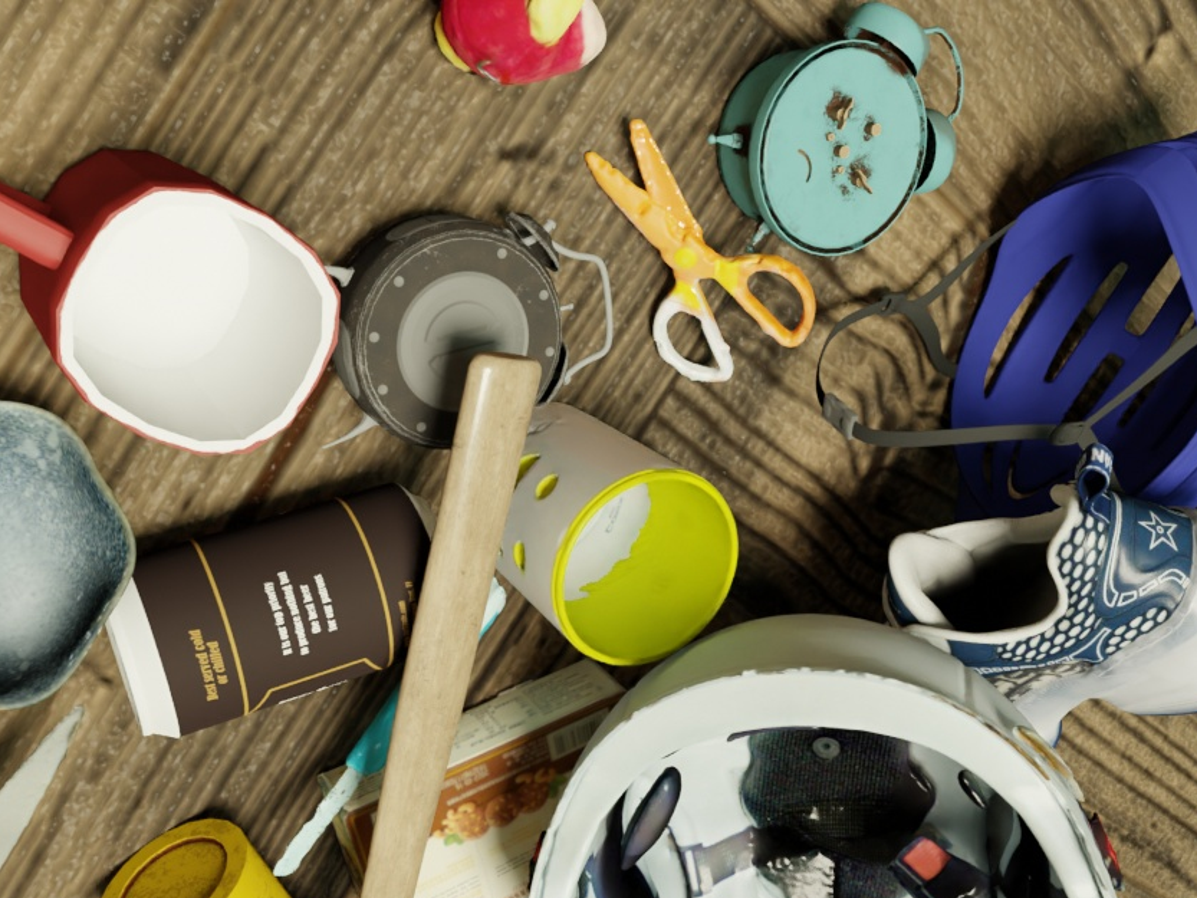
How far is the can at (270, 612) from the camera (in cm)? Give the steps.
Edges: (108, 637), (434, 527)
Actual span ≈ 13.6 cm
Apparent span = √((434 − 108)² + (637 − 527)²) = 344 px
Focal length ≈ 1320 px
Depth = focal length × actual span / apparent span = 1320 × 13.6 / 344 = 52.2 cm
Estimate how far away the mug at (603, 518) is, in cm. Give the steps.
Edges: (517, 473), (730, 591)
Actual span ≈ 10.2 cm
Apparent span = √((730 − 517)² + (591 − 473)²) = 244 px
Depth = focal length × actual span / apparent span = 1320 × 10.2 / 244 = 55.2 cm
